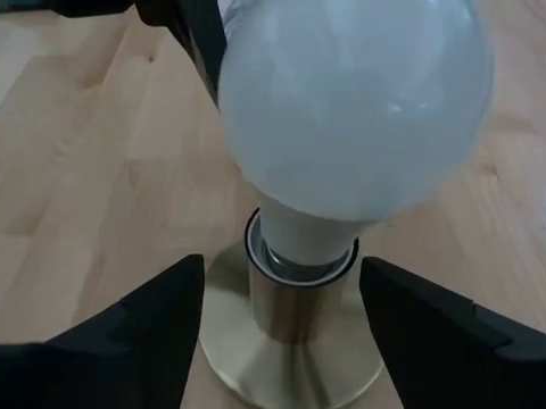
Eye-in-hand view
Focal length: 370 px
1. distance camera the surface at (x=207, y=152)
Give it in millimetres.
269 mm.
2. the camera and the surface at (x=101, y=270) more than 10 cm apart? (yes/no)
Yes.
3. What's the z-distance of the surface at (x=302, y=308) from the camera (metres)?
0.150 m.
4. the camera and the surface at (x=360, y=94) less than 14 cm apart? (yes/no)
Yes.
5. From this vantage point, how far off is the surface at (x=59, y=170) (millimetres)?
257 mm.
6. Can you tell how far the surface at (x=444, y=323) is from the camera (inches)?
2.9 in.
